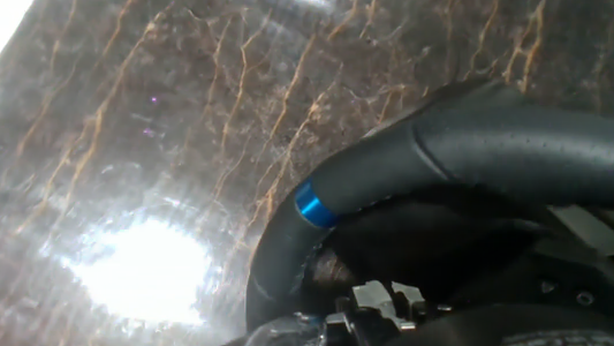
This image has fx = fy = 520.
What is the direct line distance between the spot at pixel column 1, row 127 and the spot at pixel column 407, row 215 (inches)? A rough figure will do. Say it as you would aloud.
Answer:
twelve inches
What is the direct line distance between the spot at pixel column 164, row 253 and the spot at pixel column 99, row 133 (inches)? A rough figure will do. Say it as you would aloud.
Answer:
four inches
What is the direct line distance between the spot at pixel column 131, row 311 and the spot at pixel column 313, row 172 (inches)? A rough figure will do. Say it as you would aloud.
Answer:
nine inches
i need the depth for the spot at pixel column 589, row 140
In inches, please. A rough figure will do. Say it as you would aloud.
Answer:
seven inches
